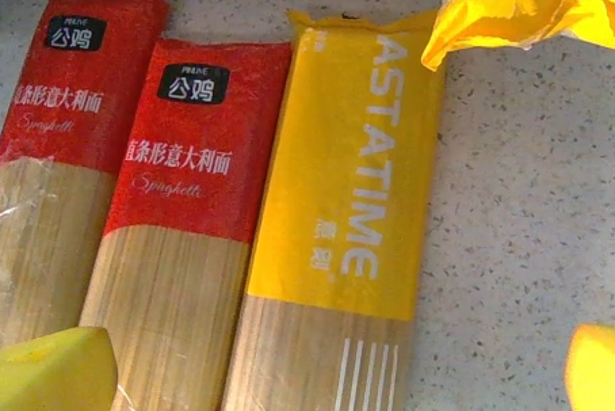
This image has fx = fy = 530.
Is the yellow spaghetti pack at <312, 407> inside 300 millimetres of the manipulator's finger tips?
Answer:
Yep
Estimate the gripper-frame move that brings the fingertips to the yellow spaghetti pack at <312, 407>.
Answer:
Left: 10 millimetres; down: 120 millimetres; forward: 83 millimetres
